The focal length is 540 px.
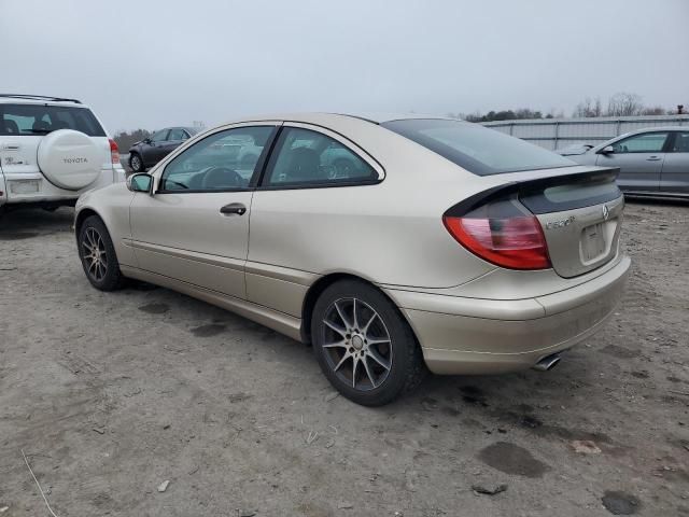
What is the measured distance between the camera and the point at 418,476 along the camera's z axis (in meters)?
2.29

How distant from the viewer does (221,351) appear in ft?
11.6

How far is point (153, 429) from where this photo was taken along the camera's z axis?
8.65ft

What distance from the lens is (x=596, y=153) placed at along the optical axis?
35.0ft

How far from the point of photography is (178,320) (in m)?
4.09

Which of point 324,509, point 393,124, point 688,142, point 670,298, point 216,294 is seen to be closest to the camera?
point 324,509

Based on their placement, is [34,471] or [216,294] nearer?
[34,471]

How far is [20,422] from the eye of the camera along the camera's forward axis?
105 inches

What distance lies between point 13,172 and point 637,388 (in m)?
7.17

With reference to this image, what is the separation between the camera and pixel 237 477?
2281 mm

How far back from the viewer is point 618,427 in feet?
8.68

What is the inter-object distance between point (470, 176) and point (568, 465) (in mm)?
1359

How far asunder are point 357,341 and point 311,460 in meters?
0.65

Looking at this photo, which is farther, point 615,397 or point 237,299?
point 237,299

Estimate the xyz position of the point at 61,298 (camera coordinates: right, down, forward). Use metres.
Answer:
(-2.42, 0.35, 4.59)

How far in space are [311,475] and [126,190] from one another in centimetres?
302

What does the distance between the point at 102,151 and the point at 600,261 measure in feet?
22.4

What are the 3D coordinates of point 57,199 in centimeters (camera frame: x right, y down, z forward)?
(-382, -78, 714)

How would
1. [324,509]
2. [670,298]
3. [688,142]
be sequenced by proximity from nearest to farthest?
[324,509] → [670,298] → [688,142]

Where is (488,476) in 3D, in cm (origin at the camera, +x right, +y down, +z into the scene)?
(61, 93, 228)

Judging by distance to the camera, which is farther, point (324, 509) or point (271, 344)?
point (271, 344)

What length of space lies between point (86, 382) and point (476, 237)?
2.34 metres

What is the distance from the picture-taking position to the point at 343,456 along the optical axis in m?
2.44
